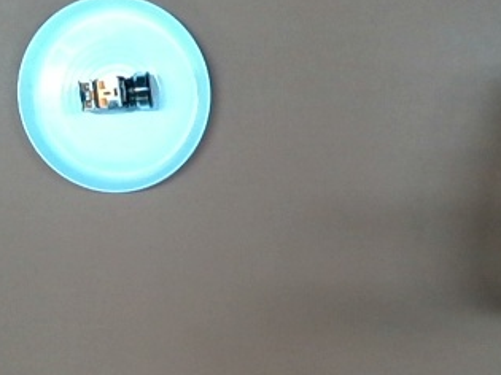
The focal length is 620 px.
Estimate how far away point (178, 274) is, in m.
0.639
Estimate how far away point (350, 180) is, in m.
0.621
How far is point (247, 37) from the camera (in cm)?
59.8
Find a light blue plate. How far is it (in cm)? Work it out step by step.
Position in the image: (97, 37)
Edge pixels: (18, 93), (210, 93)
Size in the image = 210 - 18 = 192 px
Physical size ≈ 18.6 cm
Distance from the camera = focal length × physical size / size in the image = 620 × 18.6 / 192 = 60.1 cm
